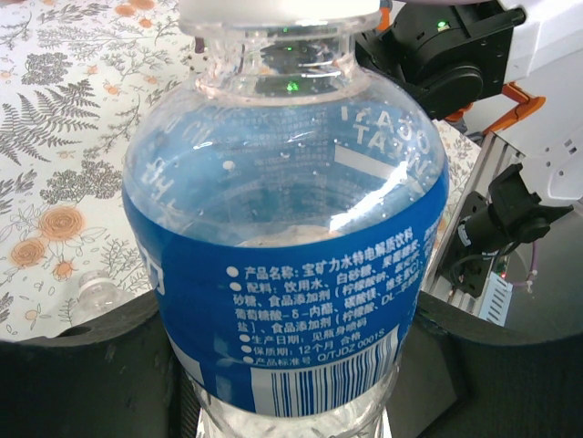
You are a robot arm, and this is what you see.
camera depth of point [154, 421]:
84 millimetres
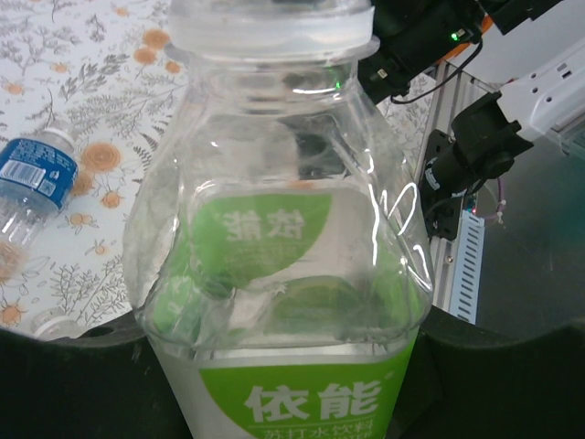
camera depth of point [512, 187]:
607 millimetres
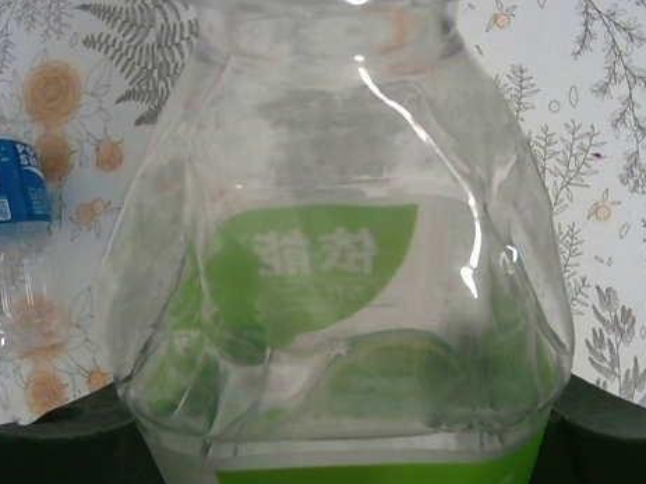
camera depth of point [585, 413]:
72 millimetres
